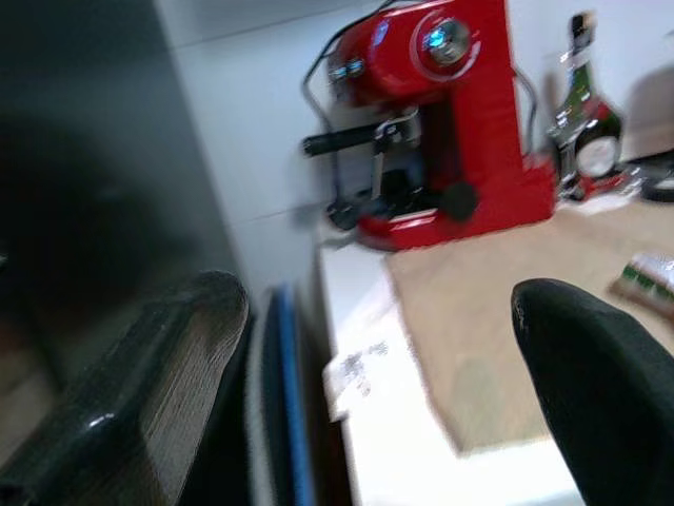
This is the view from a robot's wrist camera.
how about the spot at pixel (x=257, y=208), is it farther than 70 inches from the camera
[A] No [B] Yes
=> [A]
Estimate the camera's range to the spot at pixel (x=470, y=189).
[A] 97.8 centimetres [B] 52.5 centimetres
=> [B]
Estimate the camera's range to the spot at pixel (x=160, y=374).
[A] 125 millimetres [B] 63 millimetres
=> [B]
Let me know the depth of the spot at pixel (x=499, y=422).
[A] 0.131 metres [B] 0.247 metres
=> [B]
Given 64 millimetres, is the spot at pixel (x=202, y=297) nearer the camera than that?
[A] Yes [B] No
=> [B]
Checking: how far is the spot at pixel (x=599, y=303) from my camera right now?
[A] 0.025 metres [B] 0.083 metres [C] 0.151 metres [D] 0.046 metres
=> [B]
